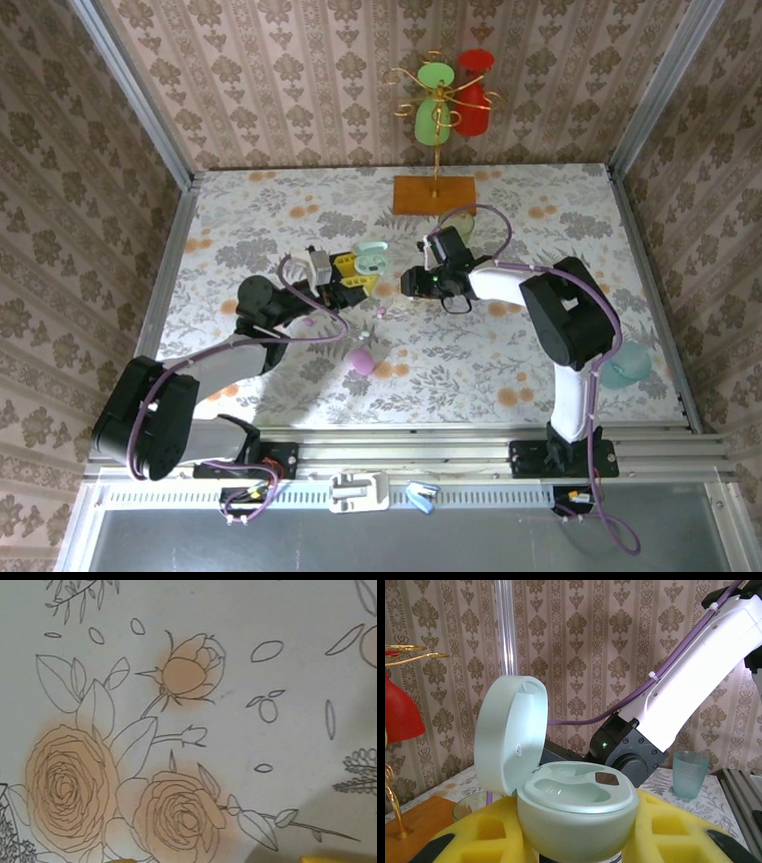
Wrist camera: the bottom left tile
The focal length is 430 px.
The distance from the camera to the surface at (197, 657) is 11.0 centimeters.
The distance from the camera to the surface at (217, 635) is 10.7 centimeters.
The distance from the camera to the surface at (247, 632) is 10.2 centimeters.
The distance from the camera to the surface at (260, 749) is 10.0 centimeters.
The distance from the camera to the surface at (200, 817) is 10.9 centimeters.
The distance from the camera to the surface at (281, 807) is 9.7 centimeters.
